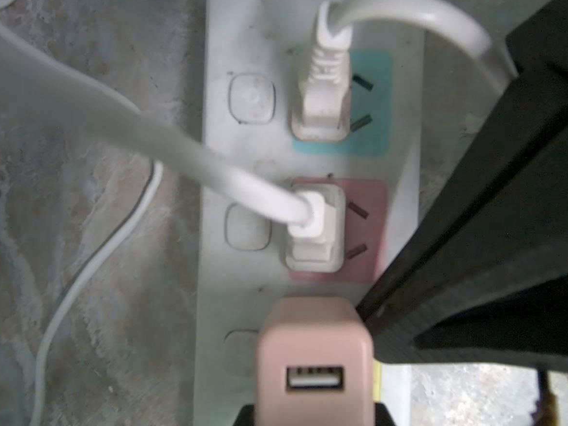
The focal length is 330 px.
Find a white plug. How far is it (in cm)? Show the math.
Location: (320, 116)
Endpoints: (298, 70), (350, 72)
Apparent size = √((350 - 298)² + (72 - 70)²) = 52 px
Real size ≈ 1.6 cm
Distance from the camera = focal length × real size / apparent size = 330 × 1.6 / 52 = 10.2 cm
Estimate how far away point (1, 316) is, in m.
0.144
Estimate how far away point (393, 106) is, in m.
0.111
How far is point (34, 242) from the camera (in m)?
0.143
